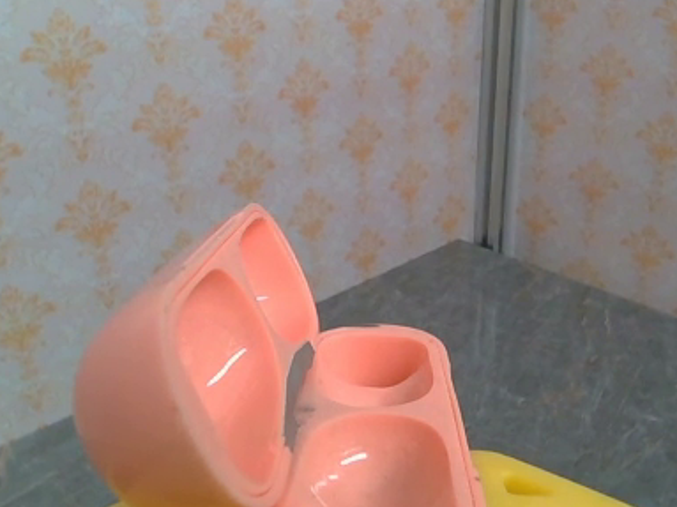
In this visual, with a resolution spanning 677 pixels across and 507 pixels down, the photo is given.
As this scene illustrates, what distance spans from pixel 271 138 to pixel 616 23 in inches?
14.62

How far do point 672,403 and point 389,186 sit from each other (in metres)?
0.35

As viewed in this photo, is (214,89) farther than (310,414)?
Yes

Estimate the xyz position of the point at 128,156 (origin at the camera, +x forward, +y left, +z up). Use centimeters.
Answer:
(54.5, 16.3, 7.6)

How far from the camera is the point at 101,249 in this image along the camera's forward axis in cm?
55.4

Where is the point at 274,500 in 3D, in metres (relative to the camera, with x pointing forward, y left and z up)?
(0.067, 0.006, -0.024)

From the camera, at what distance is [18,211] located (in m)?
0.50

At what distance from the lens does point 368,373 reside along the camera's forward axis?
10.4cm

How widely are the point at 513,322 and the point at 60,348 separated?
40.9cm

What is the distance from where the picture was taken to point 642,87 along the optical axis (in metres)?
0.69

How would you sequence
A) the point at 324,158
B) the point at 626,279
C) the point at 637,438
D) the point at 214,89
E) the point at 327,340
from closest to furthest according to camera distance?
the point at 327,340, the point at 637,438, the point at 214,89, the point at 324,158, the point at 626,279

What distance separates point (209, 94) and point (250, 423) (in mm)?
535

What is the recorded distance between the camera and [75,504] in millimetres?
485

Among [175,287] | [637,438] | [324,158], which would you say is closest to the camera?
[175,287]

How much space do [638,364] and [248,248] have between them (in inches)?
23.23

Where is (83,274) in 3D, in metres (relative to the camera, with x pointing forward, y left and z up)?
(0.551, 0.199, -0.016)

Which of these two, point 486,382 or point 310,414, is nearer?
point 310,414

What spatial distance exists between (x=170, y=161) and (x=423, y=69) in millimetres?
307

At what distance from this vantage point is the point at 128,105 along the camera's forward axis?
0.53 meters

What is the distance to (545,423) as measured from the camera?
0.54m

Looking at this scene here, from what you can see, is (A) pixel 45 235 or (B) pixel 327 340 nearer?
(B) pixel 327 340

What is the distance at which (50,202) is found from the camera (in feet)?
1.69

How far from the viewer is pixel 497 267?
79.1cm
